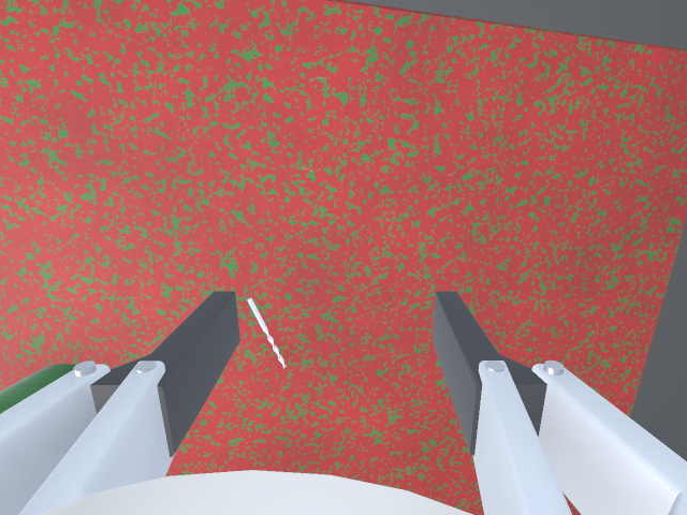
Query: How far would I have to move to get from the spot at pixel (305, 98) to the spot at pixel (356, 399) in a straight line, in centimeters? A rough figure will do. Reply in plain English.
Result: It's about 22 cm.
Query: Can you tell how far the spot at pixel (305, 98) is from the camera, in centimeters? A rough figure will do. Reply in plain English.
Result: I'd estimate 25 cm.
Query: Depth to the spot at pixel (321, 348), please. Measure in centimeters. A rough figure will do. Reply in plain English.
Result: About 29 cm.
